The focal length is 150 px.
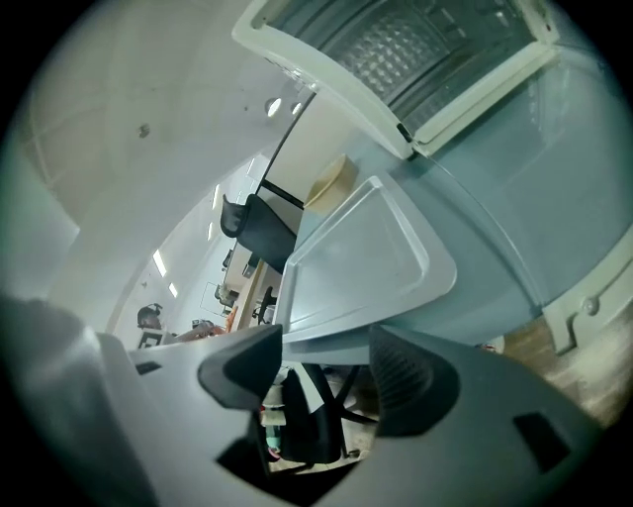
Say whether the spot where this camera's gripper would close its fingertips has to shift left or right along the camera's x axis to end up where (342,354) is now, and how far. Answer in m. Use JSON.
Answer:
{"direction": "right", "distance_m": 0.030}

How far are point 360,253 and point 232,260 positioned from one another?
1.48 m

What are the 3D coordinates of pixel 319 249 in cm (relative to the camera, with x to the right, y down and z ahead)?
(-0.6, -0.6, 30.8)

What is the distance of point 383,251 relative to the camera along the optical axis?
0.544ft

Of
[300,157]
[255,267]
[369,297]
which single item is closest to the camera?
[369,297]

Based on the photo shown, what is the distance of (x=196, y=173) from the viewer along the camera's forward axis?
2219 mm

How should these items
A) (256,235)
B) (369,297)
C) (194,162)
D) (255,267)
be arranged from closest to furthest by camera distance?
(369,297)
(256,235)
(255,267)
(194,162)

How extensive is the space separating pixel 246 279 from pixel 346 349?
5.537ft

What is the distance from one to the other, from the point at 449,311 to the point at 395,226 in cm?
10.9

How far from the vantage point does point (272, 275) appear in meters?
1.17

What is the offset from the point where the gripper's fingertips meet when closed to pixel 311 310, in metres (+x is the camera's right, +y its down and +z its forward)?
(-0.012, 0.040, 0.123)

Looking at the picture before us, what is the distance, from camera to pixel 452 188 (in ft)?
0.38

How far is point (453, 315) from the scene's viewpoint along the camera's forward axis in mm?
82

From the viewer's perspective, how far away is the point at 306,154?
0.68 m

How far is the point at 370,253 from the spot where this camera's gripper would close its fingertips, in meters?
0.11

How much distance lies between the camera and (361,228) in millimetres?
219

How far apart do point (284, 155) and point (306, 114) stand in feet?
0.76

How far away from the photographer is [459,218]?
102 mm

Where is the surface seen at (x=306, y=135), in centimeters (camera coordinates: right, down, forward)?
(-7.9, -55.8, 60.4)

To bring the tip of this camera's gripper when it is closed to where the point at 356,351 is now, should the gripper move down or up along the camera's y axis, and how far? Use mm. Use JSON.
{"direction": "down", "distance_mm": 53}

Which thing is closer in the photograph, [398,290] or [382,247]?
[398,290]

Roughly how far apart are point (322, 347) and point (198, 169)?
12.160 feet

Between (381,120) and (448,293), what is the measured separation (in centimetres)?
18.4

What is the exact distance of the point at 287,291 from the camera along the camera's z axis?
326 millimetres

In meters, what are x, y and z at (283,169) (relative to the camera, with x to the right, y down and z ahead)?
(-0.214, -0.447, 0.738)

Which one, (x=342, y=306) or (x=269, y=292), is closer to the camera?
(x=342, y=306)

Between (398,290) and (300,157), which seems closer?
(398,290)
